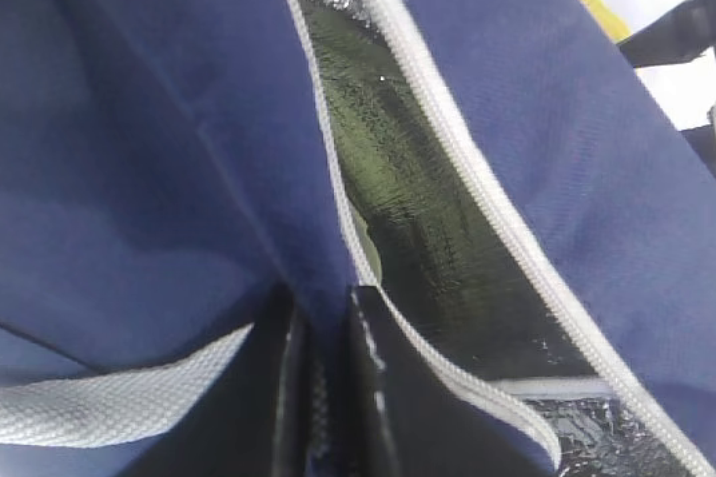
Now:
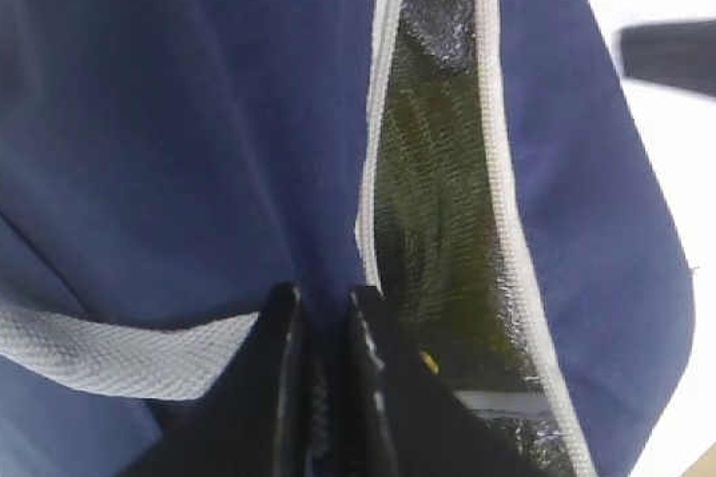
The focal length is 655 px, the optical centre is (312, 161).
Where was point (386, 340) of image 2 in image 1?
on the gripper
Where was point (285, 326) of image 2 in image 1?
on the gripper
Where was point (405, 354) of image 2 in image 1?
on the gripper
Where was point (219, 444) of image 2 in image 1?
on the gripper
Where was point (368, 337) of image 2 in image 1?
on the gripper
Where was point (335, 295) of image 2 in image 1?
on the gripper
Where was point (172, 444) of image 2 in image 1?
on the gripper
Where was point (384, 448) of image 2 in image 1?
on the gripper
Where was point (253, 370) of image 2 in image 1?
on the gripper
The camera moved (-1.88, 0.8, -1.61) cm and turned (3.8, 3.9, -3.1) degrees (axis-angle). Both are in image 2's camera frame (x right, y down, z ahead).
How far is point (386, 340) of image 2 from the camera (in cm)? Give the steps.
Match in image 1: it moves with the camera, so can't triangulate
Depth ≈ 9.4 cm
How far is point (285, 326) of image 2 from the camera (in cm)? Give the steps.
Match in image 1: it moves with the camera, so can't triangulate
Depth ≈ 9.8 cm
